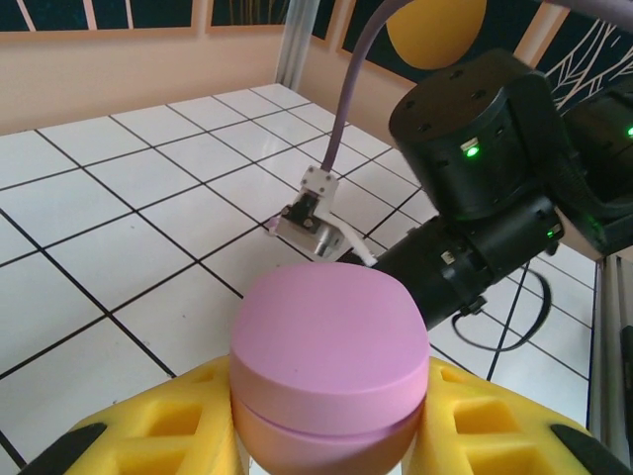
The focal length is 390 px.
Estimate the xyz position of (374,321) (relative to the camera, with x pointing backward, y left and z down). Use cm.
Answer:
(-7.5, -1.2, 1.6)

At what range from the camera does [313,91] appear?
2.869 ft

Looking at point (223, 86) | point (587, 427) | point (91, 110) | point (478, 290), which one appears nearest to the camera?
point (478, 290)

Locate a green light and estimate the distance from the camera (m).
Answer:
(472,150), 0.178 m

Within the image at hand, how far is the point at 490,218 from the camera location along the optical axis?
0.719 ft

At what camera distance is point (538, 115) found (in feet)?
0.588

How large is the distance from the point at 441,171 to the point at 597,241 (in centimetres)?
9.5

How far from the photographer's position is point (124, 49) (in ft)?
1.791

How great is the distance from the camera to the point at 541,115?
179mm

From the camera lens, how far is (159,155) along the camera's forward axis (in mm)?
524

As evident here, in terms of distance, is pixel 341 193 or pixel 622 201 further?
pixel 341 193

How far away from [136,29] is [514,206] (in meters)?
0.561

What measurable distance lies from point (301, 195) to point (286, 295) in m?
0.185

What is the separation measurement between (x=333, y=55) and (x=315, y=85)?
7.7 cm

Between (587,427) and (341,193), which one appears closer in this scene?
(587,427)

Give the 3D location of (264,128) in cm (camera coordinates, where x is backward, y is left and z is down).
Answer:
(-67.2, 8.6, -19.2)

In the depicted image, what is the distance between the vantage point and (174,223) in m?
0.436

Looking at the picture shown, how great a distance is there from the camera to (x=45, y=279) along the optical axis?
0.338 metres
